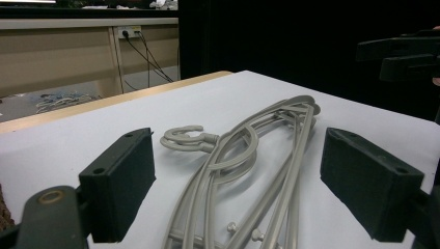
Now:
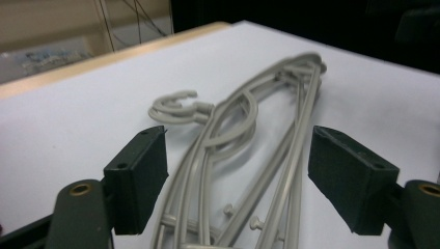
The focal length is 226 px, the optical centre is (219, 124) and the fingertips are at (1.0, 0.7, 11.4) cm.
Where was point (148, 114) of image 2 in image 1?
[160, 142]
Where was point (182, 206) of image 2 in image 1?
[189, 222]
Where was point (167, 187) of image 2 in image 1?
[176, 205]
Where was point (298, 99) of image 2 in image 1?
[294, 134]
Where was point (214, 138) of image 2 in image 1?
[219, 163]
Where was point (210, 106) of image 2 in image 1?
[215, 136]
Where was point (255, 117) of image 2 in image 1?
[256, 147]
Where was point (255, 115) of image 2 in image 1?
[256, 145]
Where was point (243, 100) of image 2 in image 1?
[245, 133]
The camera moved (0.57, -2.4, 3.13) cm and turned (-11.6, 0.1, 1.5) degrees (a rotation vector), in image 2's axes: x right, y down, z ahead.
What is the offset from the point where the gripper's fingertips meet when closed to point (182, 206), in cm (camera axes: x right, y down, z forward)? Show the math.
Match in image 1: (189, 222)
Lens distortion: small
Corrected for the turn = (189, 222) rotated by (11.6, -0.1, -1.5) degrees = (192, 172)
Disparity in y = 172 − 206 = -34 px
Pixels from centre = 172 − 124 = 48 px
Depth = (focal length × move down − pixels from centre × move ahead) / disparity = (226 × (-2.4) − 48 × 3.13) / (-34) = (-542.4 − 150.24) / (-34) = -692.64 / (-34) = 20.4 cm
Right of the camera = (x − centre x) × depth / focal length = (182 − 219) × 20.4 / 226 = -3.3 cm
Down from the camera = (y − centre y) × depth / focal length = (206 − 124) × 20.4 / 226 = 7.4 cm
Offset = (right, down, depth) − fingertips = (-3.3, 7.4, 20.4) − (1.0, 0.7, 11.4) = (-4.3, 6.7, 9.0) cm
Between the fingers? no
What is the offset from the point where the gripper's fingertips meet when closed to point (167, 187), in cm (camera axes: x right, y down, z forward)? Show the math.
Match in image 1: (176, 205)
Lens distortion: small
Corrected for the turn = (176, 205) rotated by (11.6, -0.1, -1.5) degrees = (179, 157)
Disparity in y = 157 − 187 = -30 px
Pixels from centre = 157 − 124 = 33 px
Depth = (focal length × move down − pixels from centre × move ahead) / disparity = (226 × (-2.4) − 33 × 3.13) / (-30) = (-542.4 − 103.29) / (-30) = -645.69 / (-30) = 21.5 cm
Right of the camera = (x − centre x) × depth / focal length = (167 − 219) × 21.5 / 226 = -4.9 cm
Down from the camera = (y − centre y) × depth / focal length = (187 − 124) × 21.5 / 226 = 6.0 cm
Offset = (right, down, depth) − fingertips = (-4.9, 6.0, 21.5) − (1.0, 0.7, 11.4) = (-5.9, 5.3, 10.1) cm
Between the fingers? no
